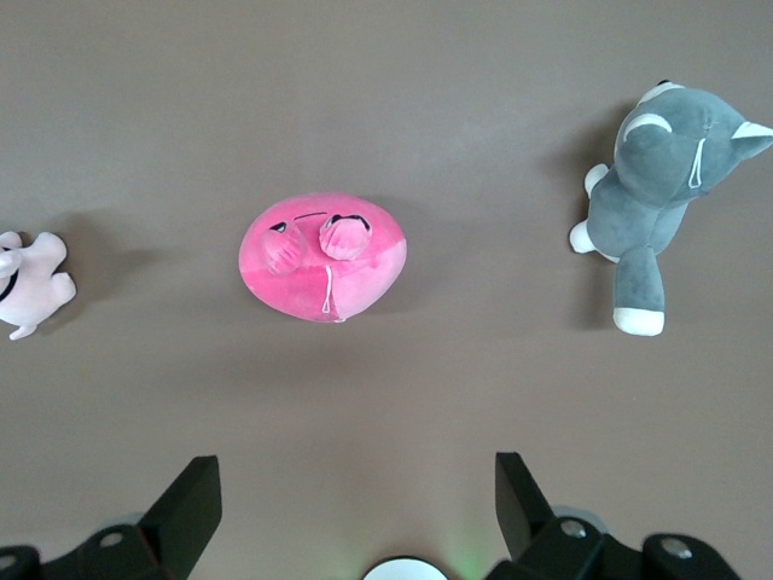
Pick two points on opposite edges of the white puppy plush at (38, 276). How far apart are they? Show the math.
Physical span ≈ 11.4 cm
Edges: (38, 236), (38, 325)
Span in pixels = 325 − 236 = 89 px
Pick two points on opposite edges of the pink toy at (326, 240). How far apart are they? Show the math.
Physical span ≈ 14.4 cm
Edges: (301, 318), (342, 194)
Span in pixels = √((342 − 301)² + (318 − 194)²) = 131 px
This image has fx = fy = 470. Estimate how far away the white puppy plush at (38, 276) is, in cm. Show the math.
Depth = focal length × physical span / span in pixels = 470 × 11.4 / 89 = 60.2 cm
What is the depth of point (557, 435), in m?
0.664
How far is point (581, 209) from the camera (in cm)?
60.1
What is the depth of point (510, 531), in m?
0.130
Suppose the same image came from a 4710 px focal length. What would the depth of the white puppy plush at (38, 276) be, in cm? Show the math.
Depth = focal length × physical span / span in pixels = 4710 × 11.4 / 89 = 603.3 cm
